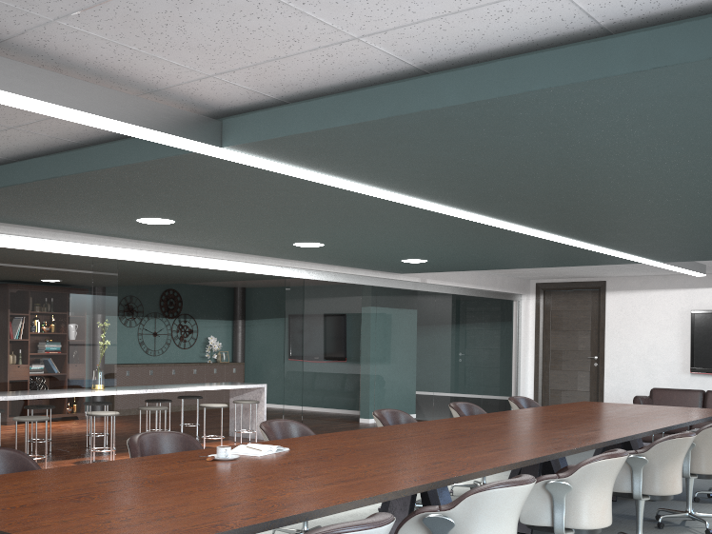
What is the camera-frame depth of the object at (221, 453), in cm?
392.0
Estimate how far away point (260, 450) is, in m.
4.165
